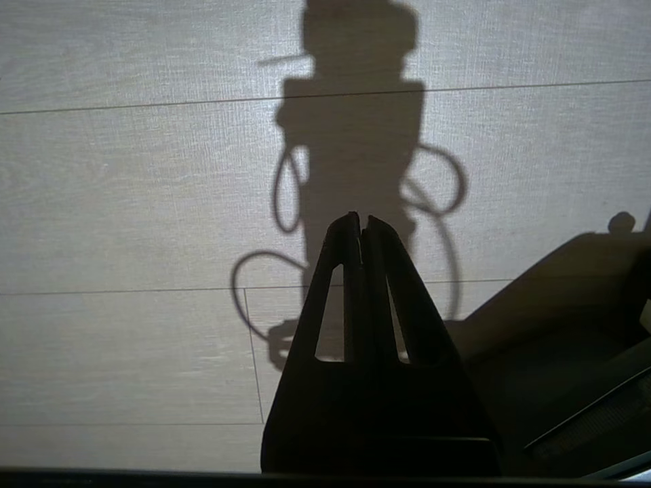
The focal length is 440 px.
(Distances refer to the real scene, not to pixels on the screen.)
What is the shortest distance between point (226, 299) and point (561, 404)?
337 millimetres

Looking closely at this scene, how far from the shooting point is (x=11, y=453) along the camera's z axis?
60.5 centimetres

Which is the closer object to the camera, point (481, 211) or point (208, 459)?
point (481, 211)

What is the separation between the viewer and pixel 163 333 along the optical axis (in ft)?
1.688

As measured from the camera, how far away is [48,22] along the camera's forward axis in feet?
1.283

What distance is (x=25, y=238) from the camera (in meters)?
0.475

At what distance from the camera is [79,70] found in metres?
0.406

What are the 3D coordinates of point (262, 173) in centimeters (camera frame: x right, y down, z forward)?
(-6.2, -7.0, 43.8)

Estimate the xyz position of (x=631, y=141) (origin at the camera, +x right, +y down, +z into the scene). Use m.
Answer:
(0.290, -0.097, 0.417)

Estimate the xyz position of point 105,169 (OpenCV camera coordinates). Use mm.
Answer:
(-221, -75, 441)

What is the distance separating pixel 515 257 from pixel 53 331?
0.536m

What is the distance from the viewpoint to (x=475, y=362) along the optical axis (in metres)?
0.508

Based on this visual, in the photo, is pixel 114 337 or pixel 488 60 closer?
pixel 488 60

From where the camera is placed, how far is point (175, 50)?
39.7cm

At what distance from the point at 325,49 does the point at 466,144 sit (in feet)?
0.521

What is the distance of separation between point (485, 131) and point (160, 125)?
12.22 inches

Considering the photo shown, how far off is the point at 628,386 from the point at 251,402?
1.335 feet

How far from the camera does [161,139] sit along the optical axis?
16.86 inches

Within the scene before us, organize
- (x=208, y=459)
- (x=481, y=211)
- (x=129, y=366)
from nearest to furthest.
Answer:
(x=481, y=211)
(x=129, y=366)
(x=208, y=459)

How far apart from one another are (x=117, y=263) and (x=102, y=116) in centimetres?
15.7

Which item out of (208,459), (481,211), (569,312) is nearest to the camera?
(481,211)

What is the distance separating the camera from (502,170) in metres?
0.431

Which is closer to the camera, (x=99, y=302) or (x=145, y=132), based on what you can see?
(x=145, y=132)
